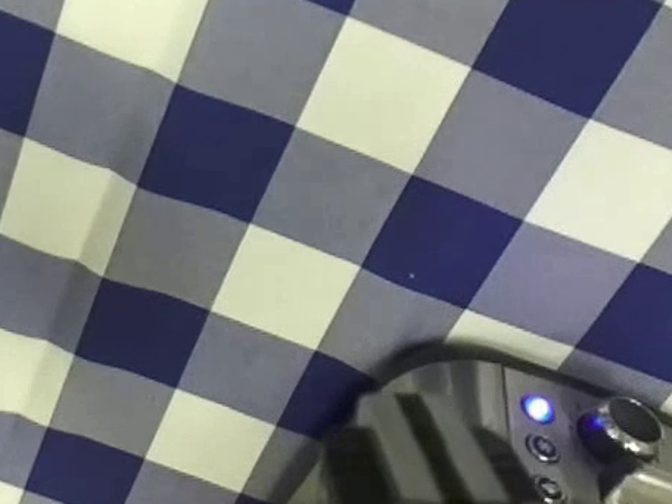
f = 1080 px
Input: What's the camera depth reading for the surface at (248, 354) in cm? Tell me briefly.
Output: The camera is separated from the surface at (248, 354) by 43.6 cm.
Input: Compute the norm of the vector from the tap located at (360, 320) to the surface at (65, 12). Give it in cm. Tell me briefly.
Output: There isn't a tap in this view.
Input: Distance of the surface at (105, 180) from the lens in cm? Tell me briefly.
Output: The distance from the camera to the surface at (105, 180) is 40.2 cm.
